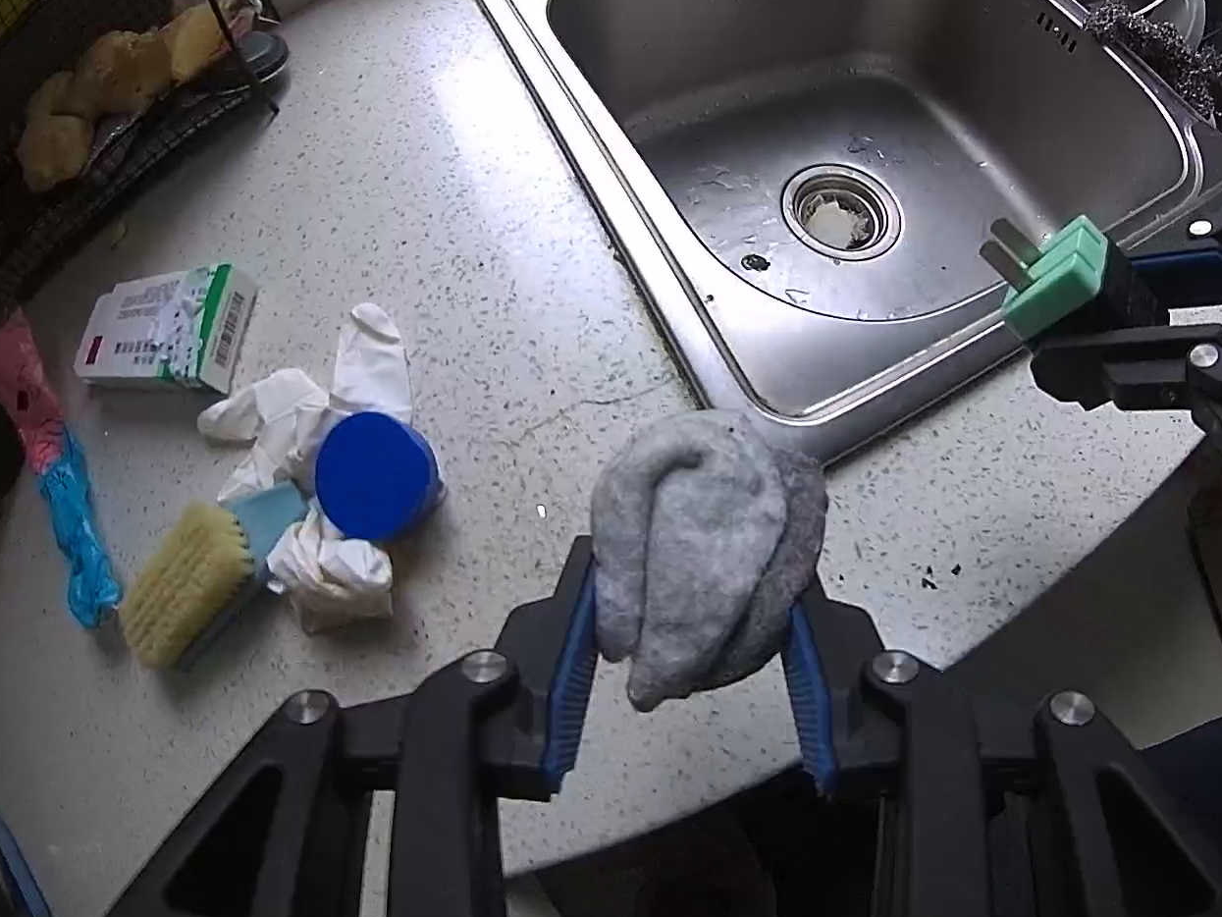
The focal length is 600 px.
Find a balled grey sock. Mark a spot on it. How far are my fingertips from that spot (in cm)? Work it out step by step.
Where the fingertips would meet: pixel (679, 549), depth ≈ 13.1 cm
Balled grey sock: pixel (707, 553), depth ≈ 9.4 cm
Ahead = object depth - fingertip depth = 9.4 - 13.1 = -3.7 cm
Right of the fingertips ≈ 0.4 cm
Down from the fingertips ≈ -0.9 cm
Total distance = sqrt(ahead^2 + right^2 + down^2) = sqrt((-3.7)^2 + 0.4^2 + (-0.9)^2) = 3.8 cm
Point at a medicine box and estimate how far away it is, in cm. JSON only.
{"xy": [172, 327], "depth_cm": 21.1}
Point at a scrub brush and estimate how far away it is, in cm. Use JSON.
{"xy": [186, 582], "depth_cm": 16.4}
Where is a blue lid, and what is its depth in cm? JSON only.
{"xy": [375, 476], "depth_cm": 18.6}
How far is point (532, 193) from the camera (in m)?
0.245
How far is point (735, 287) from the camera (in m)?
0.229
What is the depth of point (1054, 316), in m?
0.126
